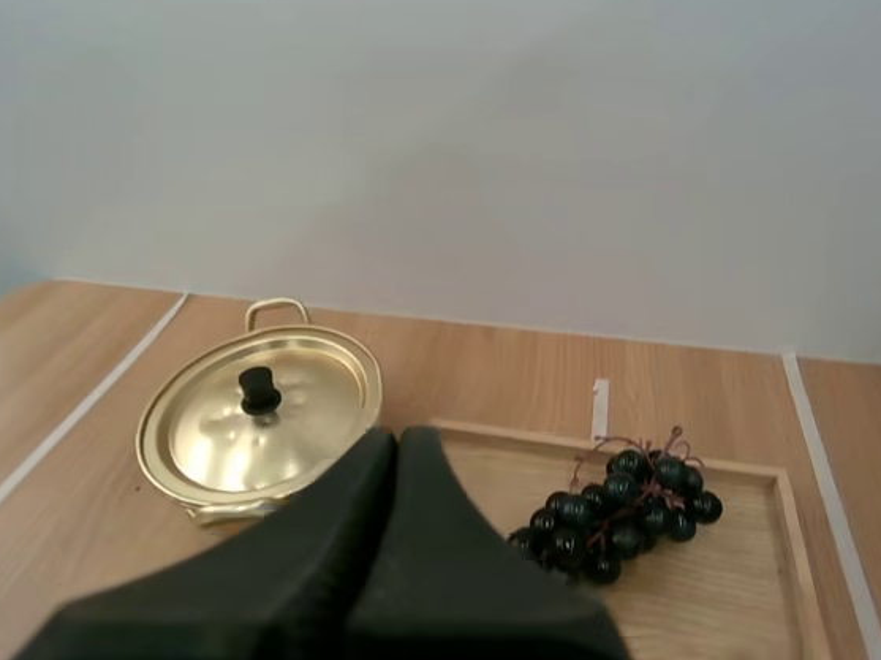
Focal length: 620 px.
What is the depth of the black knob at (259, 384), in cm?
44.1
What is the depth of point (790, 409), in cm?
50.2
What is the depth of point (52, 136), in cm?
57.9
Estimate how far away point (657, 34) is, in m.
0.415
